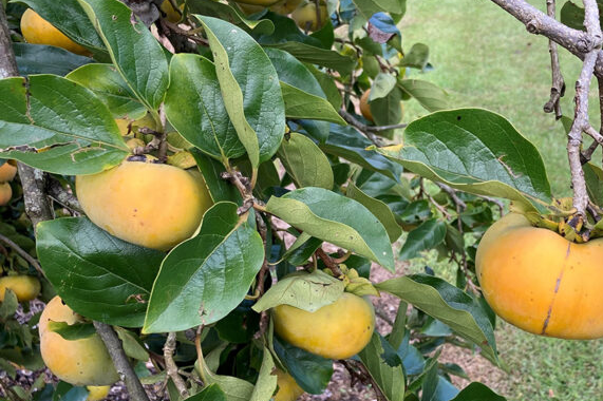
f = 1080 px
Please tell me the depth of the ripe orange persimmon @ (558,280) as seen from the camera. 20.9 in
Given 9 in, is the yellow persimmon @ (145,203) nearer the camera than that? no
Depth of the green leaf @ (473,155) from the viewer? 21.3 in
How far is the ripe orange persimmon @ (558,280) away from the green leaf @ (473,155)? 2.9 in
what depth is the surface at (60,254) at 23.1 in
